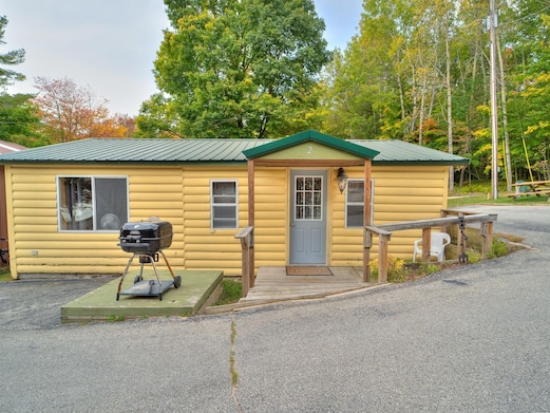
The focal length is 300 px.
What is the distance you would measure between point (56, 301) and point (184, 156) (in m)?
3.56

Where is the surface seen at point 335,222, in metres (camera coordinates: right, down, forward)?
(1.35, 0.36, 6.74)

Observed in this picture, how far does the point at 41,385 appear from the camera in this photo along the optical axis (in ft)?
8.45

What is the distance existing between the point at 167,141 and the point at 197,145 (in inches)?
50.5

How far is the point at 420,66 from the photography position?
20299 mm

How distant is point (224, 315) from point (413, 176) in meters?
5.02

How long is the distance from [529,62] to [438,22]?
6.64 m

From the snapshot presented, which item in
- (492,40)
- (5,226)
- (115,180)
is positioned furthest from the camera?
(492,40)

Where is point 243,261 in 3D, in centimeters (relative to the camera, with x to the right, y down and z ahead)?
(-53, 92, 502)

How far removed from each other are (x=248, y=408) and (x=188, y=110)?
51.3 feet

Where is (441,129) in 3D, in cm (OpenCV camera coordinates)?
(1214, -559, 2182)

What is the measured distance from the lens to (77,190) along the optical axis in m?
6.74

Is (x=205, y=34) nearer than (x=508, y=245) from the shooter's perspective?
No

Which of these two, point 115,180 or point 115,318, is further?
point 115,180

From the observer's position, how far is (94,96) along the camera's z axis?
68.1 ft

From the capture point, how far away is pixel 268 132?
16.5m

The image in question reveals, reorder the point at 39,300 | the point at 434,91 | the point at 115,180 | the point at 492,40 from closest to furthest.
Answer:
the point at 39,300 < the point at 115,180 < the point at 492,40 < the point at 434,91

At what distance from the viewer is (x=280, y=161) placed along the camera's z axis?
5.36 metres

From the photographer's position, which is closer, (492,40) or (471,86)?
(492,40)

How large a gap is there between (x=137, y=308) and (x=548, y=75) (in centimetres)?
2073

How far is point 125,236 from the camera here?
399 centimetres

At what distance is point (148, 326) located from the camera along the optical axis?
374 cm

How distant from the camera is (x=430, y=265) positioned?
16.6ft
